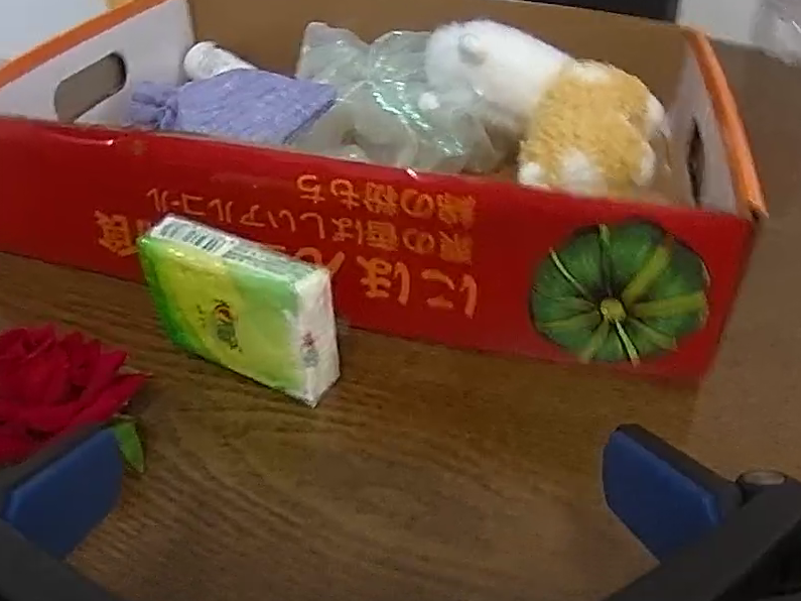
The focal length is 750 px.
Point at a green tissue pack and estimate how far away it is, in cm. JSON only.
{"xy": [234, 301], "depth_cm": 23.2}
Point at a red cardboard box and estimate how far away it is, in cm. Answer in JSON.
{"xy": [497, 264], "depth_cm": 24.2}
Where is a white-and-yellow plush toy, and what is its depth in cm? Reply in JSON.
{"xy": [580, 123], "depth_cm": 30.5}
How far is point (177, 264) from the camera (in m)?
0.235
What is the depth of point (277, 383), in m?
0.247
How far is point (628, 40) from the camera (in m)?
0.402
